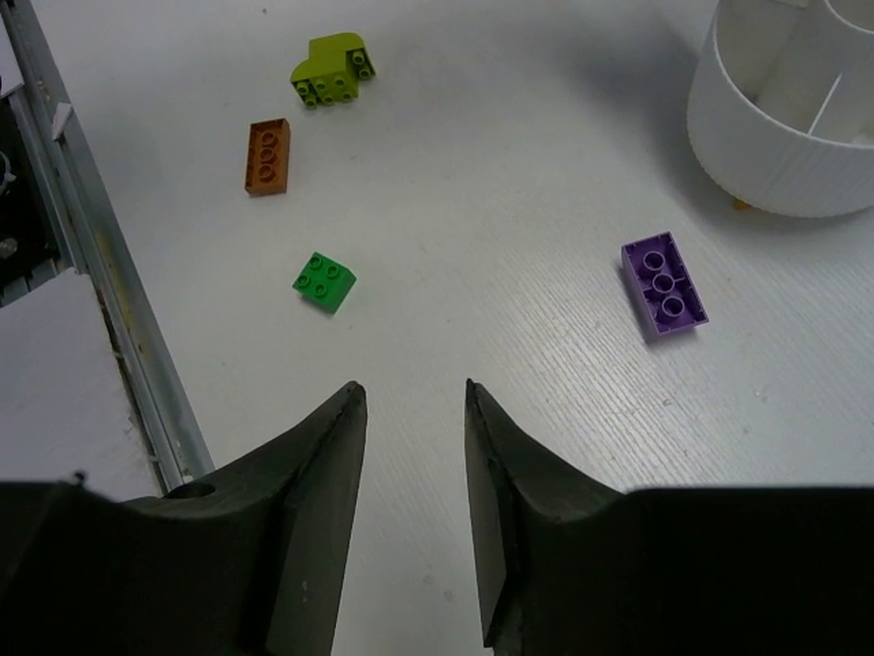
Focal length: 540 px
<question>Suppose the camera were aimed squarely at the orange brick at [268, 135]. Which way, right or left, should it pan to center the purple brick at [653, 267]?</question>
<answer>Right.</answer>
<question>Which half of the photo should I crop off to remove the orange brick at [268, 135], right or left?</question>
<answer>Left.</answer>
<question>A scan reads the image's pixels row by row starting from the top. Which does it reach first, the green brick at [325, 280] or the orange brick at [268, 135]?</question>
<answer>The orange brick.</answer>
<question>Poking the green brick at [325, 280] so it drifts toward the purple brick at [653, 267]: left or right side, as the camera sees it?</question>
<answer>Left.</answer>
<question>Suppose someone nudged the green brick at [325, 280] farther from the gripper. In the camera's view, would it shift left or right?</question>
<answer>Left.</answer>
